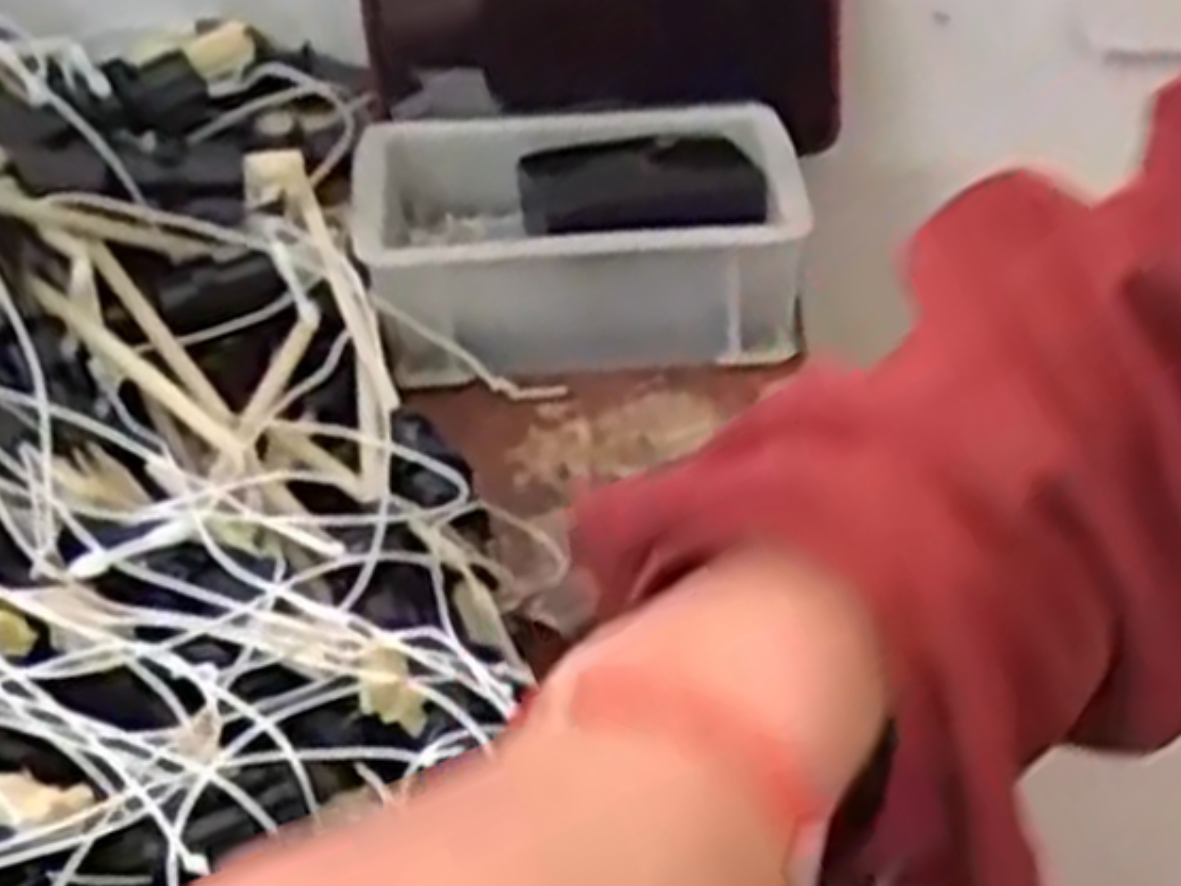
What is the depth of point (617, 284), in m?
0.541
